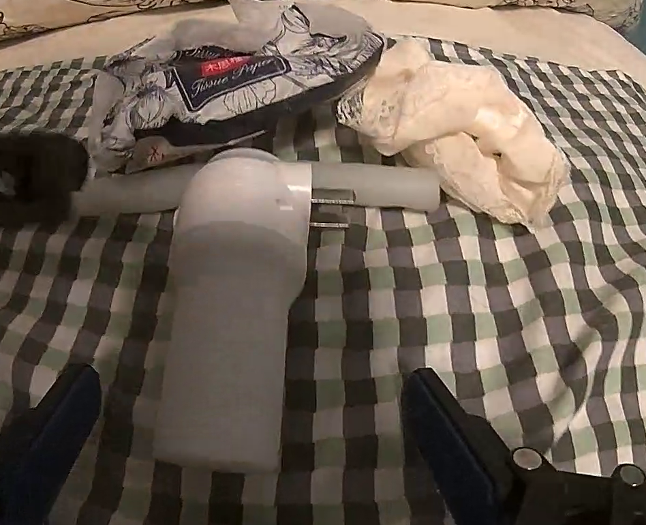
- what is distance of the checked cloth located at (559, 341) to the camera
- About 131mm.
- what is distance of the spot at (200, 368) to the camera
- About 102mm.
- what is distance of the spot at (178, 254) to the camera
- About 120mm.
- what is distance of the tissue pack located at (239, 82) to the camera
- About 130mm.
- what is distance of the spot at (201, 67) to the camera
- About 134mm.
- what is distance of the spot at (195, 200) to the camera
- About 124mm.
